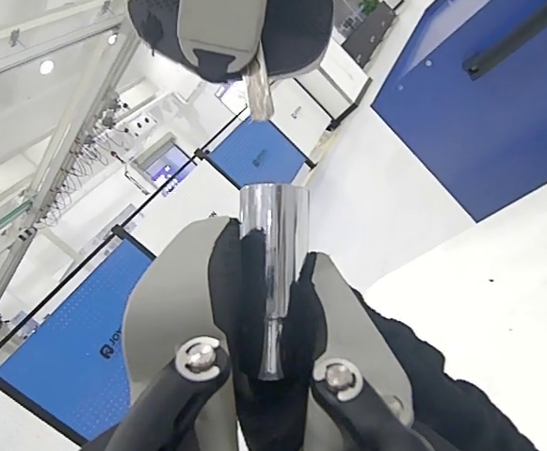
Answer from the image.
What is the distance between the spot at pixel (147, 383) and the lock at (271, 211), measured point to point?
About 0.054 m.
Please tell me the depth of the lock at (271, 211) as seen from the camera.
About 0.120 m.
Let me check the distance from the spot at pixel (30, 249) to the key at (260, 96).
About 6.731 m.
What is the depth value of the spot at pixel (490, 350)?
About 0.432 m.
Can you tell how far the spot at pixel (469, 365) is from the camera?
About 0.440 m.
Need to know the nearer one: the spot at pixel (305, 287) or the spot at pixel (459, 357).
The spot at pixel (305, 287).
The spot at pixel (2, 419) is how far from the spot at pixel (490, 350)?
About 2.880 m.
What's the range from the camera to the key at (260, 96)?
About 0.131 m.
